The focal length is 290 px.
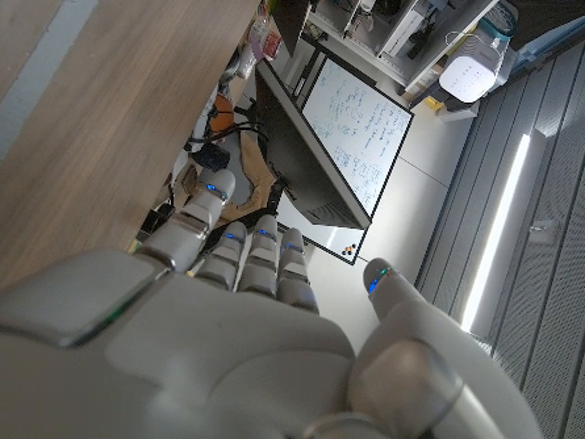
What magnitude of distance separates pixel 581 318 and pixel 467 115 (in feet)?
5.810

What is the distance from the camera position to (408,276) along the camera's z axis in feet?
7.928

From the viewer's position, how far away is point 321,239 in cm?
205.5

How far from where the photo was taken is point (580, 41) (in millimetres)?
1851

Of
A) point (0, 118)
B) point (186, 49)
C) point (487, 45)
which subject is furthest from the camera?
point (487, 45)

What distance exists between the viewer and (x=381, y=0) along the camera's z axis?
6.634ft

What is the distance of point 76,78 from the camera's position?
198mm

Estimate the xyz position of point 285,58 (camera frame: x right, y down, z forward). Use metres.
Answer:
(-0.039, -1.123, 2.231)

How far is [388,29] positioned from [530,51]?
3.633 feet

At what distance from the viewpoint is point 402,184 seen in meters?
2.477

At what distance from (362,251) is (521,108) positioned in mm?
1593

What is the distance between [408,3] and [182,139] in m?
2.194

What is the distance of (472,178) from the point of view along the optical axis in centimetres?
230.1

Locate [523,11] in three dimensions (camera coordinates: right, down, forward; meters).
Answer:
(1.589, -1.319, 1.887)

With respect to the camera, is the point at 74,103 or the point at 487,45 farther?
the point at 487,45

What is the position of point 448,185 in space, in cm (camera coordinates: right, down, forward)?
(143.0, -28.1, 254.0)

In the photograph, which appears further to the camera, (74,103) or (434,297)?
(434,297)

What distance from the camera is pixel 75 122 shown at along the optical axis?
0.705 ft

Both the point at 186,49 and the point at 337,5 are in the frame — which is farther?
the point at 337,5

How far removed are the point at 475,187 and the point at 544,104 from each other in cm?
66.8

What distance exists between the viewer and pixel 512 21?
1.819 meters

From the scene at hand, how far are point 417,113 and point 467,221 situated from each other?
1.009 m

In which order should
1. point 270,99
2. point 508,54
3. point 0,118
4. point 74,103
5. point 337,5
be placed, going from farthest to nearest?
point 337,5
point 508,54
point 270,99
point 74,103
point 0,118
